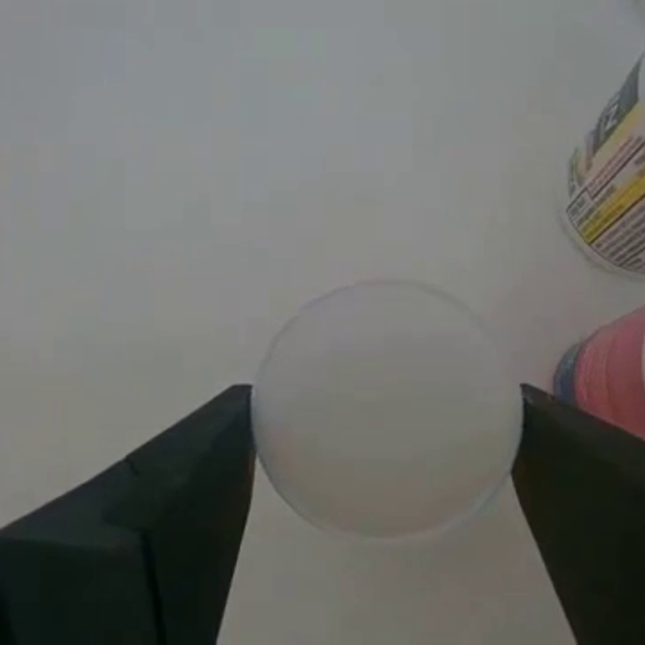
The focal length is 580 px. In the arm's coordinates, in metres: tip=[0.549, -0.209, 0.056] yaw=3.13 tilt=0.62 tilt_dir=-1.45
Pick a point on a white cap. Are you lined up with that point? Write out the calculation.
White cap: pixel (387, 396)
Where the gripper would land, going straight down: (382, 420)
Offset right in the picture: about 0.001 m
Offset up in the picture: about 0.003 m
Picture right, in the arm's axes = (cos(yaw), sin(yaw)) = (cos(3.13), sin(3.13)) = (-1.000, 0.012)
Picture up, in the arm's axes = (-sin(yaw), cos(yaw)) = (-0.012, -1.000)
Move = offset right * picture right + offset up * picture up = 0.001 * (-1.000, 0.012) + 0.003 * (-0.012, -1.000) = (-0.001, -0.003) m
New position = tip + move = (0.549, -0.209) + (-0.001, -0.003) = (0.548, -0.212) m
Length of the move = sqrt((-0.001)^2 + (-0.003)^2) = 0.003 m
Lined up (within 0.02 m)? 0.003 < 0.02, so yes
